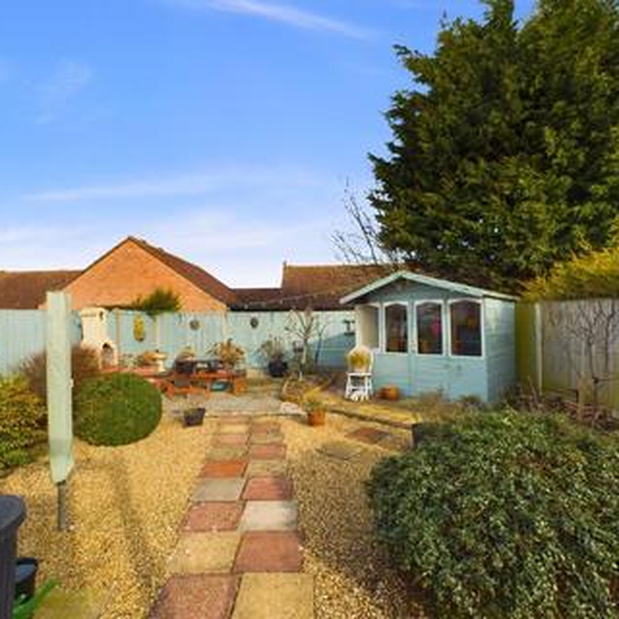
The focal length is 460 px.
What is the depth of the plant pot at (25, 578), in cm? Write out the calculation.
Opposite edges: (28, 557), (24, 599)
Real span ≈ 25.8 cm
Span in the image = sqrt((28 - 24)^2 + (599 - 557)^2) = 42 px
Depth = focal length * real span / span in the image = 460 * 25.8 / 42 = 282.6 cm
